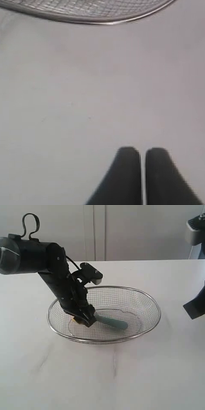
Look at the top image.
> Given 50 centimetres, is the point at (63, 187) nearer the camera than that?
Yes.
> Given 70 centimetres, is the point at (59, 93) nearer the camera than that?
Yes.
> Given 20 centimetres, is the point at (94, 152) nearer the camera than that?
No.
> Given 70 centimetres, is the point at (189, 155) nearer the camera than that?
Yes.
